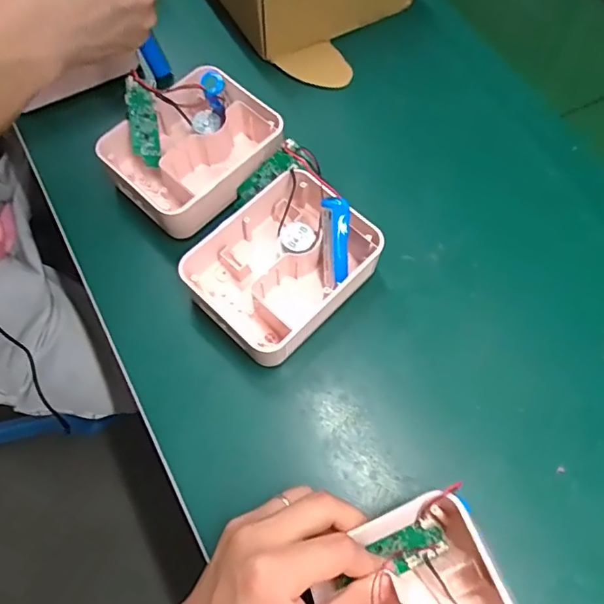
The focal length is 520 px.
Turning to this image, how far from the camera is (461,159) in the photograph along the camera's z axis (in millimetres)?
484

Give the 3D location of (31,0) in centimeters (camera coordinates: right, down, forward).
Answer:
(-17.5, -19.5, 33.5)

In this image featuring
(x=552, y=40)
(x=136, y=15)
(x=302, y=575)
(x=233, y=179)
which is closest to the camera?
(x=302, y=575)

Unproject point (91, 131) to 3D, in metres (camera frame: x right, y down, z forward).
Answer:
(-0.185, -0.151, 0.455)

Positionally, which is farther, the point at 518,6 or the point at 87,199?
the point at 518,6

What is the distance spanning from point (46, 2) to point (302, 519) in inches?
14.38

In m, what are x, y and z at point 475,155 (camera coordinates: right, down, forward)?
(0.162, -0.137, 0.483)

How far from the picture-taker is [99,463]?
3.522 ft

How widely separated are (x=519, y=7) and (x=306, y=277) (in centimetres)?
45.4

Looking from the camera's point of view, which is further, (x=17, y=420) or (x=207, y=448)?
(x=17, y=420)

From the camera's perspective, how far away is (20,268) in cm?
59.1

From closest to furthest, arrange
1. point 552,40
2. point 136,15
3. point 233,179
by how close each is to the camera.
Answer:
1. point 136,15
2. point 233,179
3. point 552,40

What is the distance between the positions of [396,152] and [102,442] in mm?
872

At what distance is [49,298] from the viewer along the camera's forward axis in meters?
0.594

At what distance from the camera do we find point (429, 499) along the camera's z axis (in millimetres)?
293

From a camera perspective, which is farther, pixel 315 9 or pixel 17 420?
pixel 17 420

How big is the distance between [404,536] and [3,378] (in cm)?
46.1

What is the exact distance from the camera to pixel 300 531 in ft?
0.944

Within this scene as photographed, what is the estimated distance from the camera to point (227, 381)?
1.241 ft

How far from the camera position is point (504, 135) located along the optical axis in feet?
1.589

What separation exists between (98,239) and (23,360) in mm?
208

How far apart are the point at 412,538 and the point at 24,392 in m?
0.446

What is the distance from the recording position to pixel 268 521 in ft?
0.948
